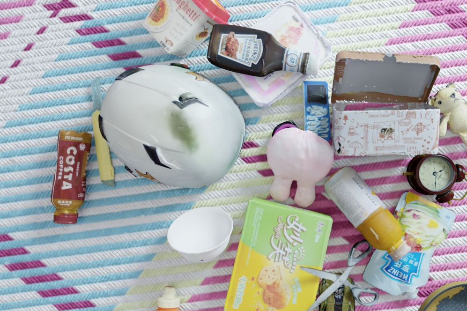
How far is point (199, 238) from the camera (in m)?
0.758
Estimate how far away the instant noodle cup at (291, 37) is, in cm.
80.7
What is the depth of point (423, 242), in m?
0.781
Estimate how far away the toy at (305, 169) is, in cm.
78.3
